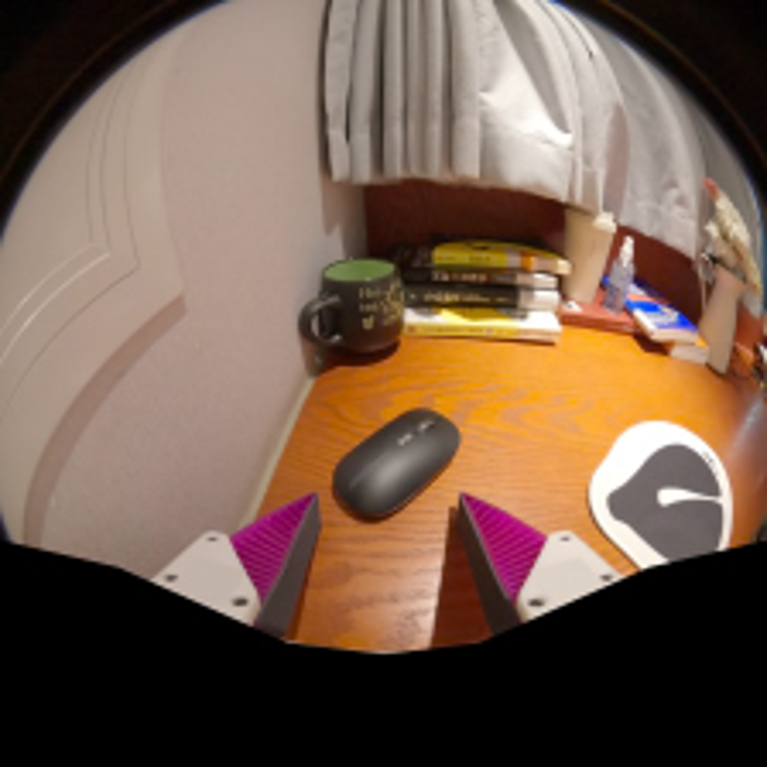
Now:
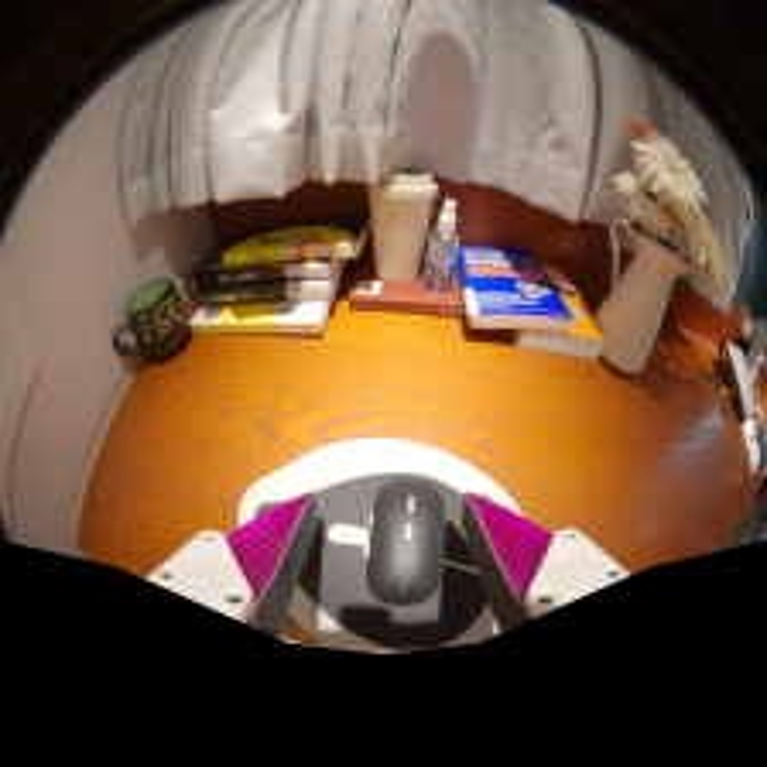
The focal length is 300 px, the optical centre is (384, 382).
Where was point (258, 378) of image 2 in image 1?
[525, 380]
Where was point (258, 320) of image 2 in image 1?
[495, 323]
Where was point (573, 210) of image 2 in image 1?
[692, 251]
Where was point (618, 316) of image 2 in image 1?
[714, 329]
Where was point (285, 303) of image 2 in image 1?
[515, 310]
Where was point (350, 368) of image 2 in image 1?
[596, 371]
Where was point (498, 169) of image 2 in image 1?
[633, 214]
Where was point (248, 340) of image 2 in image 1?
[483, 345]
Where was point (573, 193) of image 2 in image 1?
[692, 238]
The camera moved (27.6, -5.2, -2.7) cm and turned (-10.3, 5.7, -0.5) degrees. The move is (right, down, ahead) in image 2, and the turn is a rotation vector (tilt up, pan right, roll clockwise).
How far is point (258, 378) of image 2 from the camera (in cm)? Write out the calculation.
Match in image 1: (525, 380)
Lens distortion: too large to triangulate
Estimated depth ≈ 33.9 cm
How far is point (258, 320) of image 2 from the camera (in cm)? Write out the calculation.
Match in image 1: (495, 323)
Lens distortion: too large to triangulate
Estimated depth ≈ 37.5 cm
